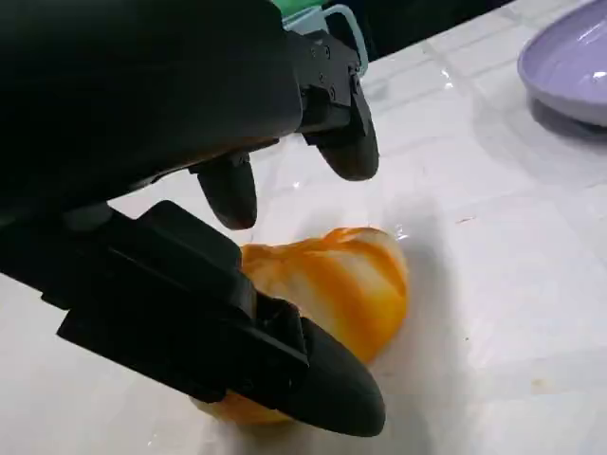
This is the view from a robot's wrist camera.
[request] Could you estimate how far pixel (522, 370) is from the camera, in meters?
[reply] 0.127 meters
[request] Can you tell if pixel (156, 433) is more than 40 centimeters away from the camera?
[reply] no
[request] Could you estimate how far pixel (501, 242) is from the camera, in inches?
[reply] 6.9 inches
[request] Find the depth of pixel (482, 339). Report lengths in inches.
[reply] 5.6 inches
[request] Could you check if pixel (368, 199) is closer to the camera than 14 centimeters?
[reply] no
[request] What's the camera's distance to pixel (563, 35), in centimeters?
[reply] 25.4 centimeters
